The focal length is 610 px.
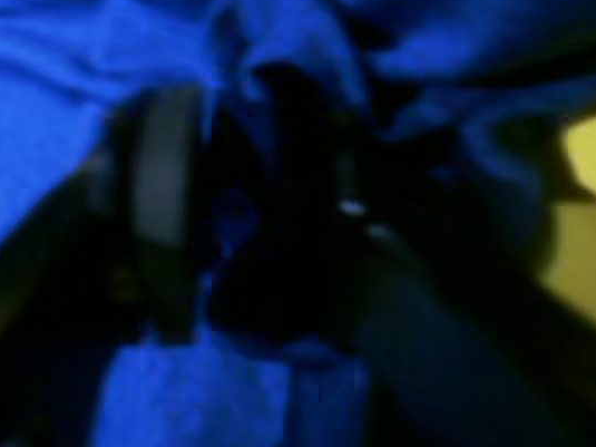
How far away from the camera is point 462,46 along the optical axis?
0.095m

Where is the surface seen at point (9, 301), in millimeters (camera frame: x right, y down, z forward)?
(-32, 9, 69)

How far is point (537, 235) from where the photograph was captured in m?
0.103

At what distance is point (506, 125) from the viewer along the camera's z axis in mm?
101

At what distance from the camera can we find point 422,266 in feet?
0.244

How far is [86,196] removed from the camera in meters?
0.087

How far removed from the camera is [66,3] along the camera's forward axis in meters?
0.166

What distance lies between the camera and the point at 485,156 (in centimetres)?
10.0

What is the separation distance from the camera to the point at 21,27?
183 millimetres

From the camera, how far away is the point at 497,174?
0.100m
